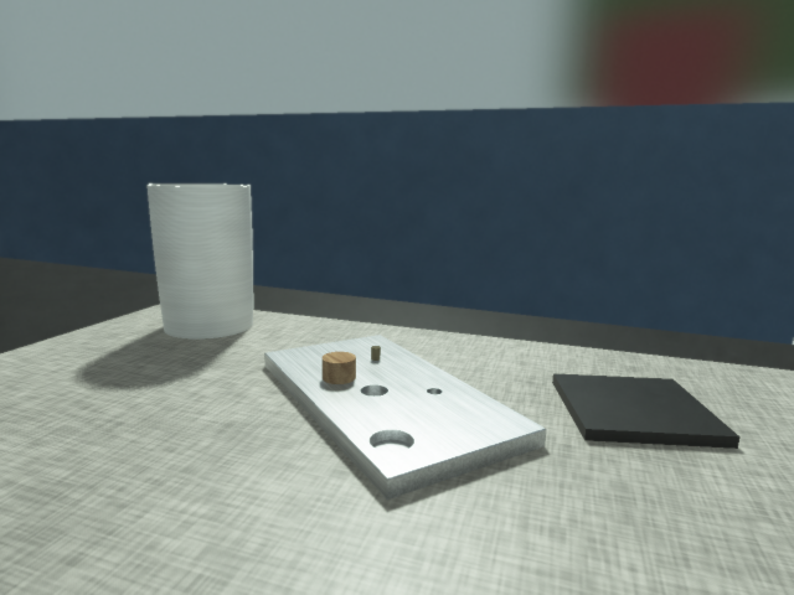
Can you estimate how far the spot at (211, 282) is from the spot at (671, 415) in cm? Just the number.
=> 29.6
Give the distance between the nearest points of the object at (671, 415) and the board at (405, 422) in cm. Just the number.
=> 2.1
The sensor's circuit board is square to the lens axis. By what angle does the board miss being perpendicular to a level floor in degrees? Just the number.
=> 13
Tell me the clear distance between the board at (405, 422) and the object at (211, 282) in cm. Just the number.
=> 7.2
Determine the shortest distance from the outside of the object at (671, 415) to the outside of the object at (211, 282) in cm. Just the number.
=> 22.6
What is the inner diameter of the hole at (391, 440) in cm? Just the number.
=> 1.9
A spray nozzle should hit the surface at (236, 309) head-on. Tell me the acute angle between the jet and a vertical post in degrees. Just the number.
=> 88
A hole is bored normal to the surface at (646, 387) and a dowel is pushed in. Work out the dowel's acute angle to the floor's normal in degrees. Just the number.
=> 0
